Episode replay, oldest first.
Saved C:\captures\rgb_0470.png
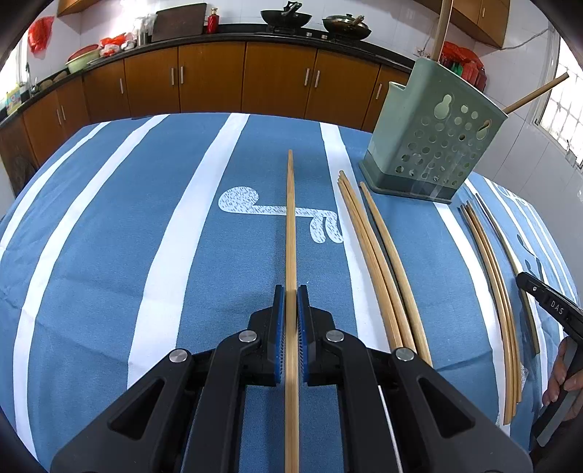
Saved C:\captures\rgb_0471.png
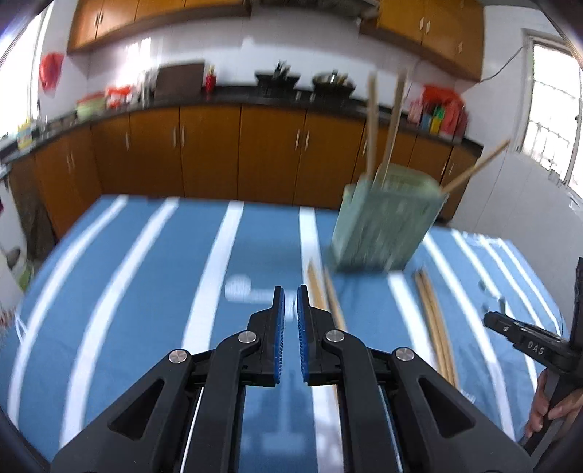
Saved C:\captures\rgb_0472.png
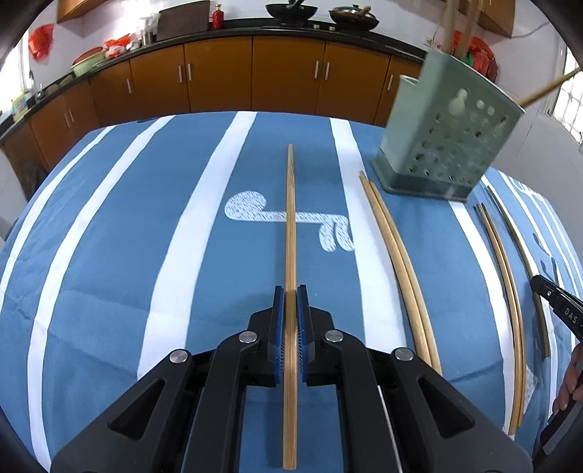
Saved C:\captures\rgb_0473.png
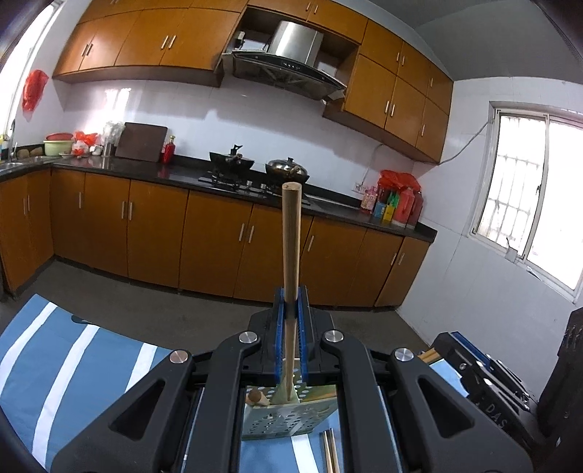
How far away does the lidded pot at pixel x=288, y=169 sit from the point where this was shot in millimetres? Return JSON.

{"result_mm": 1425}

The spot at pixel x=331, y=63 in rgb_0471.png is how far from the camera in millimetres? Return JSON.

{"result_mm": 1381}

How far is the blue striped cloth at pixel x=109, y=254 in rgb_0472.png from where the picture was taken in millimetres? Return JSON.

{"result_mm": 132}

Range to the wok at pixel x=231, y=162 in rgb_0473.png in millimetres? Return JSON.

{"result_mm": 1283}

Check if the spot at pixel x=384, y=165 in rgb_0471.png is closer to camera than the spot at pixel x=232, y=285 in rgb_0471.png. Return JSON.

{"result": true}

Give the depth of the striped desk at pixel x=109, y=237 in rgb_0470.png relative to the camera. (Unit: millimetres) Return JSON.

{"result_mm": 132}

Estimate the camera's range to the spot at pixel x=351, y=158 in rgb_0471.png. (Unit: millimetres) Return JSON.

{"result_mm": 1362}

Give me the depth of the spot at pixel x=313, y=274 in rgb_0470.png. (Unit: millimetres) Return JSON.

{"result_mm": 143}

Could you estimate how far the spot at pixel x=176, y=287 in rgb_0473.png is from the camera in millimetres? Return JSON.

{"result_mm": 1330}

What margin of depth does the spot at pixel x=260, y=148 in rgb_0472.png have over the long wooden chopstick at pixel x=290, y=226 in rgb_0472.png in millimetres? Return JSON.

{"result_mm": 65}

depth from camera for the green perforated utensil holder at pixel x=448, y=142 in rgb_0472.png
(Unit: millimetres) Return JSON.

{"result_mm": 149}

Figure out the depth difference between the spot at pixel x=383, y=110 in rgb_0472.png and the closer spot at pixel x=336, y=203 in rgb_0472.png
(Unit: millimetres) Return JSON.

{"result_mm": 964}

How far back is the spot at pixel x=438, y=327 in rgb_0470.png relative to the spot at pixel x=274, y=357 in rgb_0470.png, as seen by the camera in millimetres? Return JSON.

{"result_mm": 57}

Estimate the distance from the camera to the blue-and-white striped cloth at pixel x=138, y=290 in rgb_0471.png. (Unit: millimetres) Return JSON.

{"result_mm": 230}

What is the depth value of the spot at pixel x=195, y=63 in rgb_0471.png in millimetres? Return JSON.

{"result_mm": 1247}

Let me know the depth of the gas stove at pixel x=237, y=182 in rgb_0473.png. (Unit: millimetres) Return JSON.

{"result_mm": 1384}

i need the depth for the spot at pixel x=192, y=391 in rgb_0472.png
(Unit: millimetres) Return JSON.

{"result_mm": 57}

